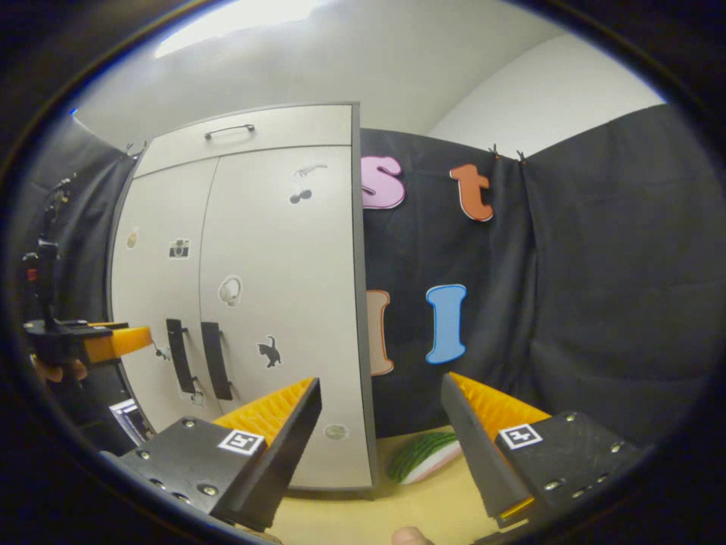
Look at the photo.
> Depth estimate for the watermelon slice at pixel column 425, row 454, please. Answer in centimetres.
54.8
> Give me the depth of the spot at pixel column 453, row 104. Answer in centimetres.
131.4
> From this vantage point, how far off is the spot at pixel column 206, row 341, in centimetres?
27.4
